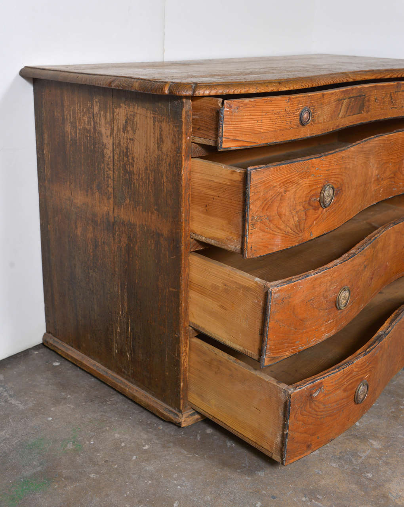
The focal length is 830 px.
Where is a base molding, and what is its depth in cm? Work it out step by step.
Location: (122, 384)
Endpoints: (42, 338), (191, 424)
Span in pixels = √((191 - 42)² + (424 - 338)²) = 172 px
Physical span ≈ 41.0 cm
Depth = focal length · physical span / span in pixels = 830 · 41.0 / 172 = 197.8 cm
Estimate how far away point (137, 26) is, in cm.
225.6
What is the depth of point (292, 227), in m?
1.737
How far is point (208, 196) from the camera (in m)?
1.696
